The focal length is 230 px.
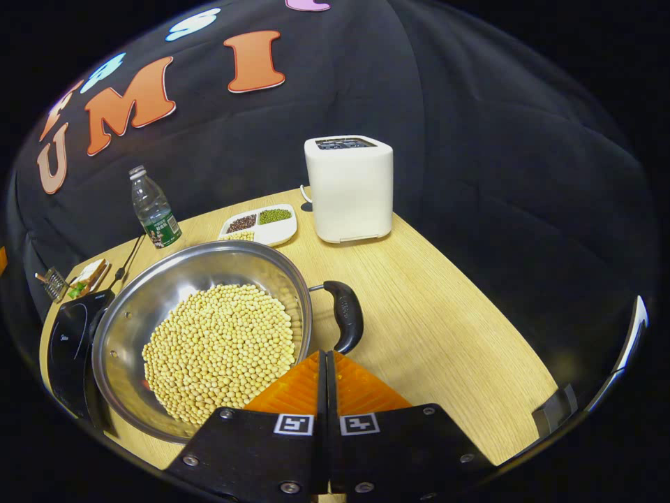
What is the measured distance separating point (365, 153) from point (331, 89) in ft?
1.478

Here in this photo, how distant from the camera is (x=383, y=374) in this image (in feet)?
0.525

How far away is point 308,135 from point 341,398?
0.640 metres

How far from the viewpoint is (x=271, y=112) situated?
0.468 metres

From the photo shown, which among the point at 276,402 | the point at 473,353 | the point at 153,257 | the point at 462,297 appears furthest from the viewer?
the point at 153,257

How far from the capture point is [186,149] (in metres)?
0.436

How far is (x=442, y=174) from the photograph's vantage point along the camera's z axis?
0.589 m

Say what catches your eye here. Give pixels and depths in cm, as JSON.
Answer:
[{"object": "pot", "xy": [204, 335], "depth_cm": 19.5}, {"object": "tabletop", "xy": [434, 307], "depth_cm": 21.3}]

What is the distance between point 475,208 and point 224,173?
705 millimetres

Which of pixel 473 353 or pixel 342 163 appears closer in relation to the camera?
pixel 473 353

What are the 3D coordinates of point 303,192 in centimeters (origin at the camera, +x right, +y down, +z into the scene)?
(-7.3, -16.0, 51.3)

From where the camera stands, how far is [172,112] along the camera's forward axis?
1.145 feet

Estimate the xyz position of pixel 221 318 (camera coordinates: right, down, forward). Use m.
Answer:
(-0.124, 0.083, 0.214)

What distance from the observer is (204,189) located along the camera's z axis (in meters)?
0.523

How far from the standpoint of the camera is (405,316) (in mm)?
210

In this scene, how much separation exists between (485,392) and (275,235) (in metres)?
0.359

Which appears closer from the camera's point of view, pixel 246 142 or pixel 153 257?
pixel 153 257

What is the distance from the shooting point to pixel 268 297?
23.5 cm
